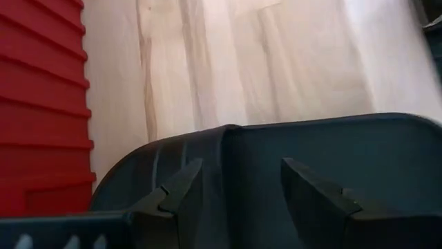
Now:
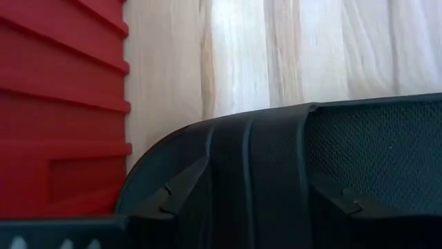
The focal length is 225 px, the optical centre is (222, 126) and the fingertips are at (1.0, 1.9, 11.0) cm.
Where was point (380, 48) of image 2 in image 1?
[264, 88]
